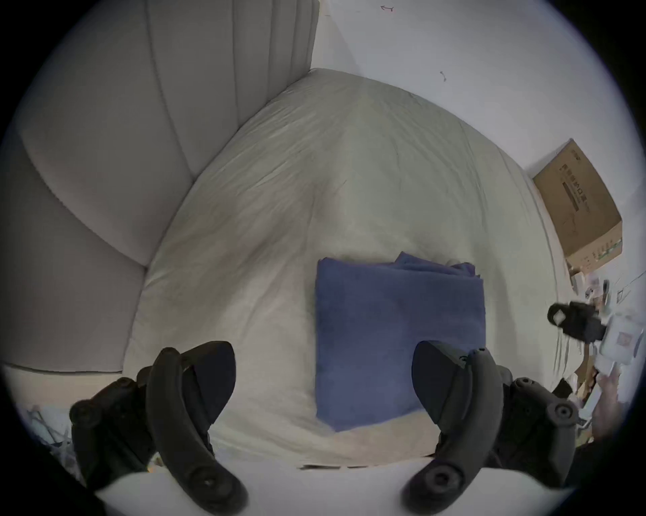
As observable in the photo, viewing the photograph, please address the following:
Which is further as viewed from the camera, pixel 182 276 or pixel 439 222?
pixel 439 222

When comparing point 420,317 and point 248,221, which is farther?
point 248,221

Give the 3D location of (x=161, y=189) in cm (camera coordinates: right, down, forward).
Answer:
(-21.9, -9.4, 18.6)

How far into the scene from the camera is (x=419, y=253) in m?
0.25

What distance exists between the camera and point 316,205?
10.10 inches

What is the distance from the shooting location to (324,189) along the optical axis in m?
0.27

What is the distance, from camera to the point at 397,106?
1.527 ft

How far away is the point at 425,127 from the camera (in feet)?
1.43

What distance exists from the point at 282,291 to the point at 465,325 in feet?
0.81

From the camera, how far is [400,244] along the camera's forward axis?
24.9 cm

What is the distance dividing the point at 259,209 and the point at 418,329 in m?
0.25

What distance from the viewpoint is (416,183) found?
1.013 ft

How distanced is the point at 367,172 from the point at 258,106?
0.32 m

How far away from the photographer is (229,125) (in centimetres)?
27.9

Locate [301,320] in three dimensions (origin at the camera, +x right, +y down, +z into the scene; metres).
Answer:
(-0.024, 0.069, 0.206)

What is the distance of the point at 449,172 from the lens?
352 mm

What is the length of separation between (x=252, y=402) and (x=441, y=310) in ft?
0.84

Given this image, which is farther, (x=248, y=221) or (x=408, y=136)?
(x=408, y=136)

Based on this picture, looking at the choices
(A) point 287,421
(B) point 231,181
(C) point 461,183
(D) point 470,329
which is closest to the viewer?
(A) point 287,421

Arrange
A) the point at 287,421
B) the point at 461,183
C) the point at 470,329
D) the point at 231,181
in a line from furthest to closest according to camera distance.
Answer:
the point at 461,183 → the point at 231,181 → the point at 470,329 → the point at 287,421

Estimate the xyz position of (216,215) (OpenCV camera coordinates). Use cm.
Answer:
(-14.8, -6.0, 23.3)

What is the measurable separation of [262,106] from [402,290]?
50.3 cm

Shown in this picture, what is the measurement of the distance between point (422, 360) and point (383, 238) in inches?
7.43
